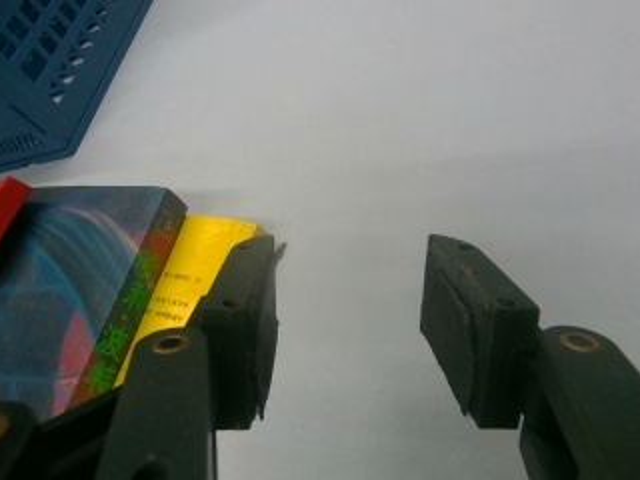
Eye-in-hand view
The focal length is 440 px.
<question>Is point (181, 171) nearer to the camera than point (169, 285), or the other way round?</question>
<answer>point (169, 285)</answer>
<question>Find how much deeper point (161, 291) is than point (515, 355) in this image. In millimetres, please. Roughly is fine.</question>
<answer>107mm</answer>
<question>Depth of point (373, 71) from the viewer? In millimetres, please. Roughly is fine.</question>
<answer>225mm</answer>
